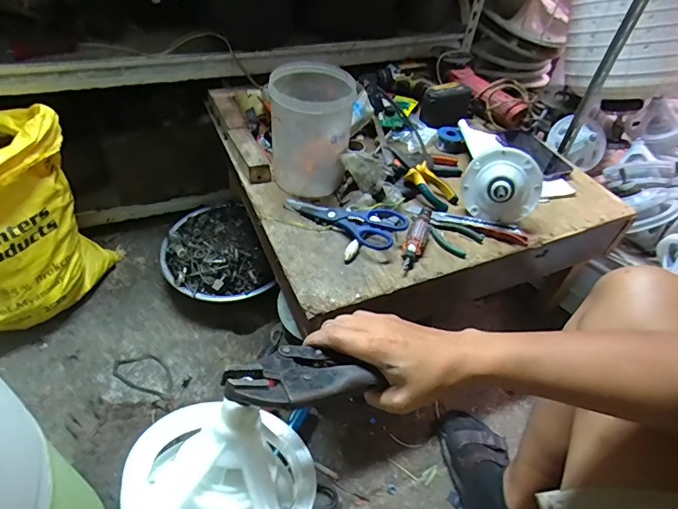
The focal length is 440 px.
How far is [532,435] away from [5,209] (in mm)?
906

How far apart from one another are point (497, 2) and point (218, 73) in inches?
31.57

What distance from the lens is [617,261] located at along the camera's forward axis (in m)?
0.899

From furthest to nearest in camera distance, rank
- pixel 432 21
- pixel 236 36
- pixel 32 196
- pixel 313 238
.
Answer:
pixel 432 21, pixel 236 36, pixel 32 196, pixel 313 238

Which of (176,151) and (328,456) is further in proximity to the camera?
(176,151)

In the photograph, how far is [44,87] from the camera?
2.718 ft

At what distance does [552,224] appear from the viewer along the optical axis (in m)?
0.771

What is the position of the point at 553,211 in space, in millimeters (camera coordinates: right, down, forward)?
(385, -76, 791)

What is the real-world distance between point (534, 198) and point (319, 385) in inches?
21.19

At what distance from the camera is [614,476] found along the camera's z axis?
440mm

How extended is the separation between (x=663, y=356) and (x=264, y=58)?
0.868m

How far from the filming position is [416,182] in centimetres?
76.7

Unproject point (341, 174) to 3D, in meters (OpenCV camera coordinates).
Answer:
(0.004, -0.136, 0.753)

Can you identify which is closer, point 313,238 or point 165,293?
point 313,238

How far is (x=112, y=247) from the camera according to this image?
3.550 feet

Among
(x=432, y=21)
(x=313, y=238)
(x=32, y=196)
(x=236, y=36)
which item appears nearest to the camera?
(x=313, y=238)

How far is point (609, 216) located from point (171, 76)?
883 millimetres

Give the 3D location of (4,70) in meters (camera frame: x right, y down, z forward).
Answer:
(-0.601, -0.331, 0.793)

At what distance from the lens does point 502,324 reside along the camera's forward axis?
1.053m

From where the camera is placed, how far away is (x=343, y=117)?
0.683 meters

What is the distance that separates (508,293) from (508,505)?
0.526 metres

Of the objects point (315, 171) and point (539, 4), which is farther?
point (539, 4)

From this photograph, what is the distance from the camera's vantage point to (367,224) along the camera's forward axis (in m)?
0.691
